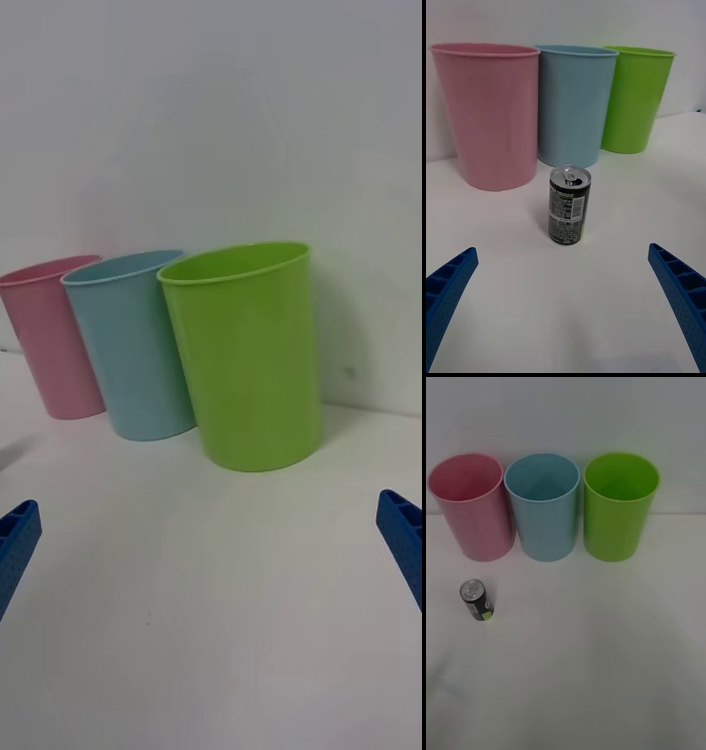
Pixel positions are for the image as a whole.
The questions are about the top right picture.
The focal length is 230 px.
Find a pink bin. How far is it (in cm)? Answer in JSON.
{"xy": [493, 114], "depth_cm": 34.6}
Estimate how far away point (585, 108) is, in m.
0.43
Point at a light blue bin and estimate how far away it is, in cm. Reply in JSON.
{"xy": [574, 103], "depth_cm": 41.9}
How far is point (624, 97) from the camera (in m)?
0.50
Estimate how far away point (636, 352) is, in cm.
21.8
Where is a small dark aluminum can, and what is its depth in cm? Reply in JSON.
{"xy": [569, 203], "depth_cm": 28.3}
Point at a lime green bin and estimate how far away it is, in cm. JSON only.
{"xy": [636, 98], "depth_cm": 50.0}
